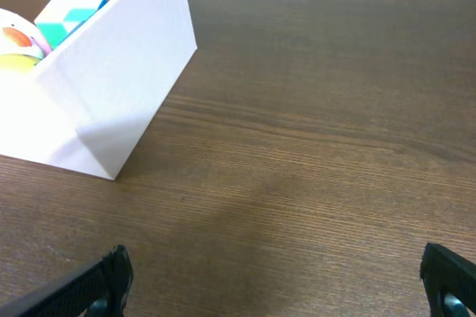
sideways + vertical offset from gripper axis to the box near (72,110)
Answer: left 12.0 cm, up 2.6 cm
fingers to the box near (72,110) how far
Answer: approx. 15.6 cm
